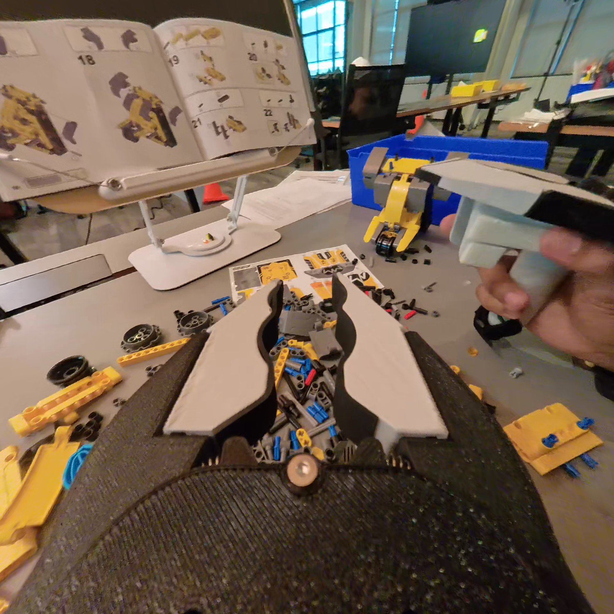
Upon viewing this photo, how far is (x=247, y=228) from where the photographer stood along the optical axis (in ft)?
1.616

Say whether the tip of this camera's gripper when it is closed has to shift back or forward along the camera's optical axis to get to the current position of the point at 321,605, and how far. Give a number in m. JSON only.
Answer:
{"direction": "back", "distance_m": 0.116}

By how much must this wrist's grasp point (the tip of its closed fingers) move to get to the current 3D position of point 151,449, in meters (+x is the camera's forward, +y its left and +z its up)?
(-0.093, 0.036, -0.047)

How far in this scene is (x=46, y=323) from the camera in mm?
321

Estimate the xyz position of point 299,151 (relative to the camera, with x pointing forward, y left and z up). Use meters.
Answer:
(0.384, 0.012, 0.232)

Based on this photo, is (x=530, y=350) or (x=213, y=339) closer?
(x=213, y=339)

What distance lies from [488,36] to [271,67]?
244.84 inches

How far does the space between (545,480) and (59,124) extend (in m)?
0.482

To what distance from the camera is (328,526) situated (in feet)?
0.146

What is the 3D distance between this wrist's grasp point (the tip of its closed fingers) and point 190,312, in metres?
0.199

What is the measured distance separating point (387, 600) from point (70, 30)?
41.6 centimetres

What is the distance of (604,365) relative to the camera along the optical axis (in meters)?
0.195

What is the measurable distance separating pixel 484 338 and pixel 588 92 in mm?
1685

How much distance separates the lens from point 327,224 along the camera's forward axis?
496 mm

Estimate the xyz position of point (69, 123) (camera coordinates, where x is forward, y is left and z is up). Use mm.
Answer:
(241, 222, 172)

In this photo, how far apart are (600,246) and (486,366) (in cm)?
12.9

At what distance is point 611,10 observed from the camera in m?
3.798

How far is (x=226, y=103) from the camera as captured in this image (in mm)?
297

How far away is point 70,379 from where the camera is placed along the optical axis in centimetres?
23.1

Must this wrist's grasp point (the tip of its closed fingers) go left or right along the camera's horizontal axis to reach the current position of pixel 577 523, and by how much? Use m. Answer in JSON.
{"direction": "right", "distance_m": 0.160}

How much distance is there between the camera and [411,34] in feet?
15.503

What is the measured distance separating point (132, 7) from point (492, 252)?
396 mm

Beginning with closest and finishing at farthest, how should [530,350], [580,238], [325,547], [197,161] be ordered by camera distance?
[325,547] → [580,238] → [530,350] → [197,161]

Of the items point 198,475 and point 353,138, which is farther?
point 353,138

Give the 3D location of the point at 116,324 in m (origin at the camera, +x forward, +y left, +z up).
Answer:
(0.311, 0.230, -0.021)

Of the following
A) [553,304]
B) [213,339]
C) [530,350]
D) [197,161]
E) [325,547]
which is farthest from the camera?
[197,161]

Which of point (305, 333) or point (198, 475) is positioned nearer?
point (198, 475)
